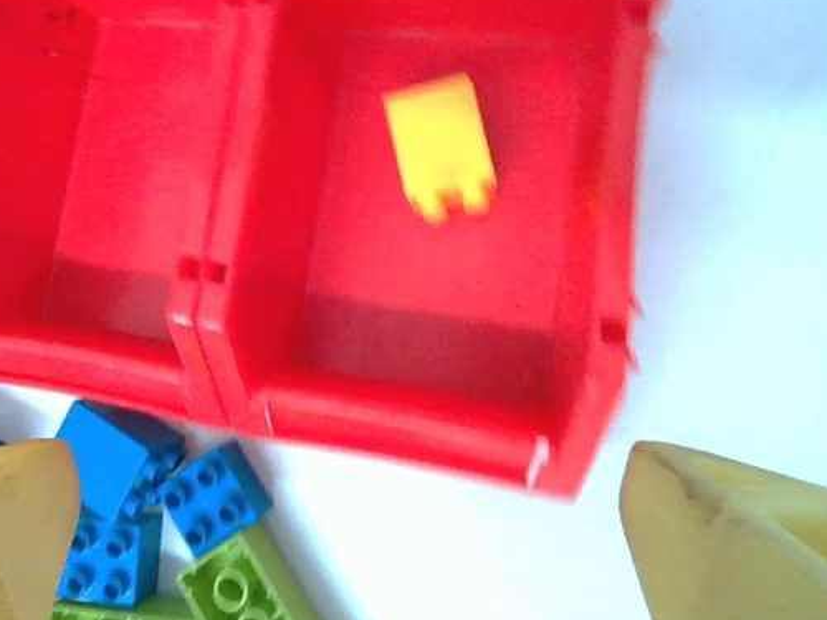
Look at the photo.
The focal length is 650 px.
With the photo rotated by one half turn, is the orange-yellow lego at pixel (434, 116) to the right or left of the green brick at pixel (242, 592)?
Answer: left
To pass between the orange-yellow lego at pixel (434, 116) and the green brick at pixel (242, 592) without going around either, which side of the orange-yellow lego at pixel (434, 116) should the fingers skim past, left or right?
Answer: left
